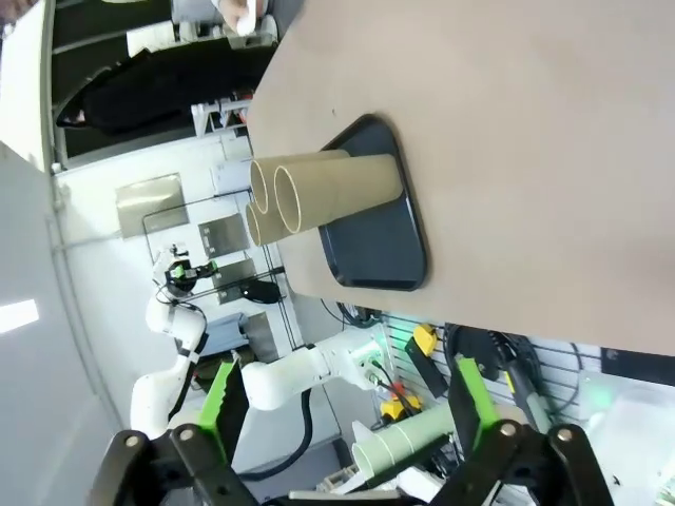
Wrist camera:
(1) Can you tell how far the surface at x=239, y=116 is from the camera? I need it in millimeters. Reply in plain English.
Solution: The camera is separated from the surface at x=239, y=116 by 3384 mm.
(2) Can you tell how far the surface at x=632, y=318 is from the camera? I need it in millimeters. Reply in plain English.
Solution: The camera is separated from the surface at x=632, y=318 by 257 mm.
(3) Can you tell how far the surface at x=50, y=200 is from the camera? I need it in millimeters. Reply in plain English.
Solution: The camera is separated from the surface at x=50, y=200 by 3499 mm.
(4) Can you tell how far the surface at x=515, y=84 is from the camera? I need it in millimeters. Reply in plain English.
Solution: The camera is separated from the surface at x=515, y=84 by 302 mm.
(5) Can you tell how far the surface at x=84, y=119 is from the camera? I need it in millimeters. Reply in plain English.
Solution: The camera is separated from the surface at x=84, y=119 by 1996 mm.
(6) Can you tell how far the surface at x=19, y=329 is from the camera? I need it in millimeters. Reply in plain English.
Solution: The camera is separated from the surface at x=19, y=329 by 2364 mm.
